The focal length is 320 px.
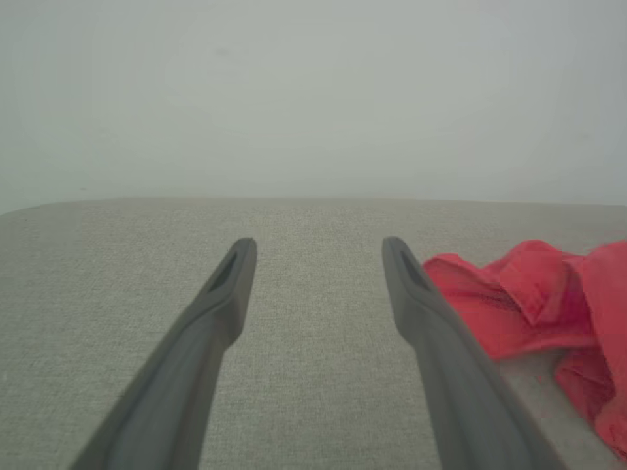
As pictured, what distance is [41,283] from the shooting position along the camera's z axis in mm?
280

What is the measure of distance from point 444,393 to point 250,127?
1.754 ft

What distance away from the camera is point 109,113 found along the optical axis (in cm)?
51.4

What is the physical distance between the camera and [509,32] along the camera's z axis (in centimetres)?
46.4

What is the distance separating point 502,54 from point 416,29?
15.2 cm

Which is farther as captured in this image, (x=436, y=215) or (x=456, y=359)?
(x=436, y=215)

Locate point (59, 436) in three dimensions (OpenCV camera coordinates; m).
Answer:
(-0.142, 0.113, 0.179)

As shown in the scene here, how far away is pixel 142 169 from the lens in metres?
0.568

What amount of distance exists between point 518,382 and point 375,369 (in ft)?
0.329

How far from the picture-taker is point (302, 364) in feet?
0.709

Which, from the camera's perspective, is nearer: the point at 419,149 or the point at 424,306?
the point at 424,306

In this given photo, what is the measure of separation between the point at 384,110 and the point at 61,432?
1.767 feet

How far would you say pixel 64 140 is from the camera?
21.14 inches

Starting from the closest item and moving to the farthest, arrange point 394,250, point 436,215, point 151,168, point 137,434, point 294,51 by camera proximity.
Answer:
1. point 137,434
2. point 394,250
3. point 436,215
4. point 294,51
5. point 151,168

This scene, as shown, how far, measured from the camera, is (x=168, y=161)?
1.841 feet

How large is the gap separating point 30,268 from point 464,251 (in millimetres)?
418

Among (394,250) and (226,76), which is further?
(226,76)

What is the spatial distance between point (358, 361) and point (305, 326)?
1.85 inches

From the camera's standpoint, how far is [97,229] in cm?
35.6

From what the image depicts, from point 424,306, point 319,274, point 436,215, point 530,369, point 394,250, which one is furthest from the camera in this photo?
point 436,215

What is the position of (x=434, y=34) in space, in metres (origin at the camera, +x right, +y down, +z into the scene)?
(0.185, -0.308, 0.464)

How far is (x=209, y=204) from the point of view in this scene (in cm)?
41.9

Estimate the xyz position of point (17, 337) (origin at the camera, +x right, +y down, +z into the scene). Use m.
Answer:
(-0.213, 0.074, 0.232)
